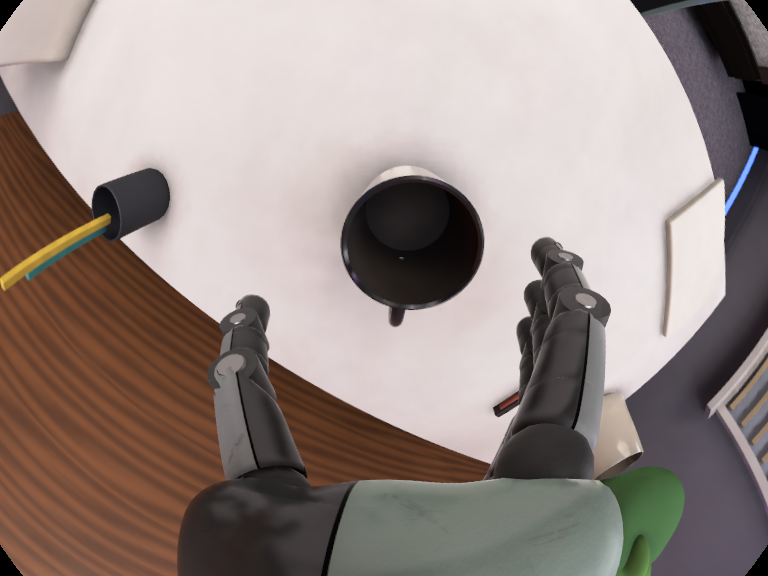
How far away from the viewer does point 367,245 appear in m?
0.230

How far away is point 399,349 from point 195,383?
1.244 feet

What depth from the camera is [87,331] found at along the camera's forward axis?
0.926ft

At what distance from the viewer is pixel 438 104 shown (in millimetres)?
205

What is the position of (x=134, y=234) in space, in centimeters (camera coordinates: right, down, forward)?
(-34.7, -7.4, 27.2)

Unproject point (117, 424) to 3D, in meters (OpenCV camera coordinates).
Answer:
(-0.406, 0.208, 0.246)

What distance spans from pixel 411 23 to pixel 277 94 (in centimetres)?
13.8

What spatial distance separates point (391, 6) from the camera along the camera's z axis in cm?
15.6

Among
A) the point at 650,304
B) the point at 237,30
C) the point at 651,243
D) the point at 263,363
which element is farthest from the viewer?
the point at 650,304

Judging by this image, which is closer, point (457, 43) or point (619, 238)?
point (457, 43)

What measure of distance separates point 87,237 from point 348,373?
1.185 feet

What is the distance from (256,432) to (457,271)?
0.165 meters

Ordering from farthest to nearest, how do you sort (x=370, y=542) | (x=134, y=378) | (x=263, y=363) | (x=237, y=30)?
(x=134, y=378), (x=237, y=30), (x=263, y=363), (x=370, y=542)

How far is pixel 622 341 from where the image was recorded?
0.330 meters

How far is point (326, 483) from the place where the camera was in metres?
0.439

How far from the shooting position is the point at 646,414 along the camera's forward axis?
0.924 m

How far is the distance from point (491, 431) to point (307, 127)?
537mm

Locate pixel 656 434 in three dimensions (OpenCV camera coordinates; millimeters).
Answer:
(1428, 768, 803)

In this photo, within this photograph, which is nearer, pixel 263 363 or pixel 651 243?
pixel 263 363

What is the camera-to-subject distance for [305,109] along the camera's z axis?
8.26 inches

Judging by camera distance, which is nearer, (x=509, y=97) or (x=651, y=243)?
(x=509, y=97)

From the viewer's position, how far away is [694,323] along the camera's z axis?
1.016 ft

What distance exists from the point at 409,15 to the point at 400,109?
0.097 metres
